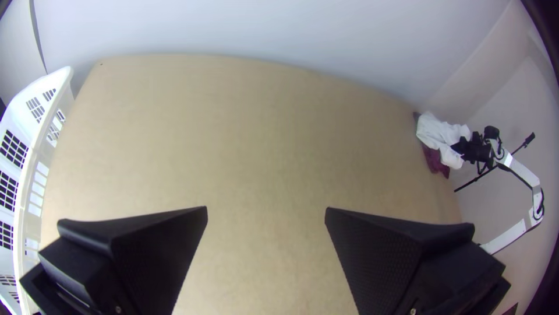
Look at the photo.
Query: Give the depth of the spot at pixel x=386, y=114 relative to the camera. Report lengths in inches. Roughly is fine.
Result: Somewhere near 22 in.
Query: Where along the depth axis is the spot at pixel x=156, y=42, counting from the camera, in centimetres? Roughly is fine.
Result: That's 45 cm.
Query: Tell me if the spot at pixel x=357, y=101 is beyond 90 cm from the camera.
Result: Nope.
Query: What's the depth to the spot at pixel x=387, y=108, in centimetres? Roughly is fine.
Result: The spot at pixel x=387, y=108 sits about 60 cm away.
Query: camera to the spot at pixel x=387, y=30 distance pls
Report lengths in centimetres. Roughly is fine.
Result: 49 cm.
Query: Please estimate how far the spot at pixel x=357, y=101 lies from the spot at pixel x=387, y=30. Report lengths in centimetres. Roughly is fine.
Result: It comes to 32 cm.
